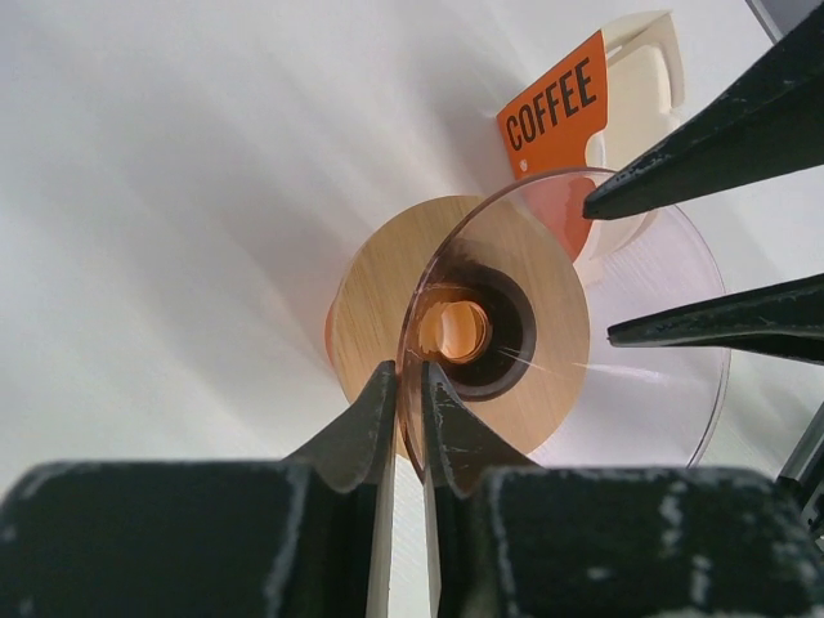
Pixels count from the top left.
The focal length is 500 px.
fingertip-to-orange label lateral offset ... Right: 8.7 cm.
the filter distance (gripper tips) ... 9.4 cm.
the orange label forward offset from the jaw tips along the gripper's pointing direction ... 21.7 cm.
